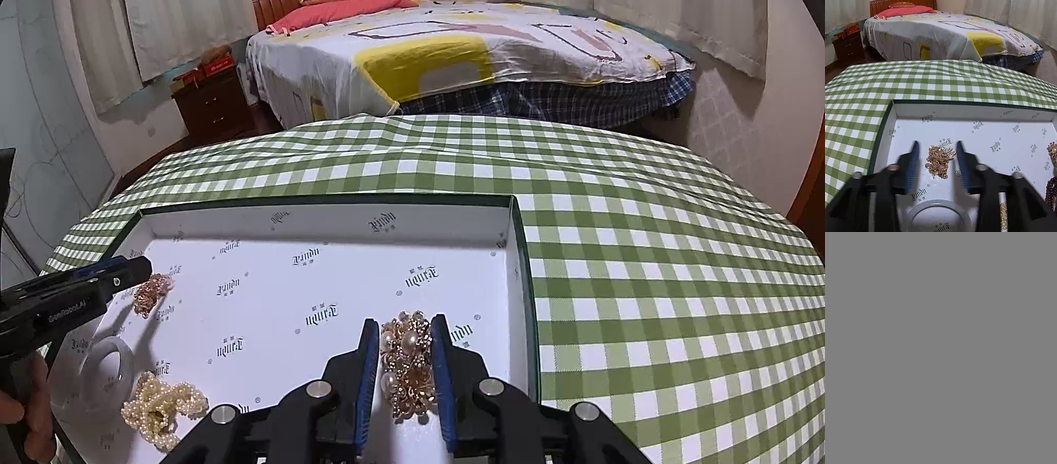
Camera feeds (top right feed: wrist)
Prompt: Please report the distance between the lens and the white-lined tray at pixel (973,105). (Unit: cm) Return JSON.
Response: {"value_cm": 17}

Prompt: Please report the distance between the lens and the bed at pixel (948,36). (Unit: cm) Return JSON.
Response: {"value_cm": 37}

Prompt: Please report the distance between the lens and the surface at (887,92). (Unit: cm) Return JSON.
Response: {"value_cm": 22}

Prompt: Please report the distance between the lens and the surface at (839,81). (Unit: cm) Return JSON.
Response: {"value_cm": 28}

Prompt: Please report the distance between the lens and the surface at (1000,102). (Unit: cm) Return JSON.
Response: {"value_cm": 22}

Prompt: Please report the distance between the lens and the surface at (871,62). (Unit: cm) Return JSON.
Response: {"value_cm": 136}

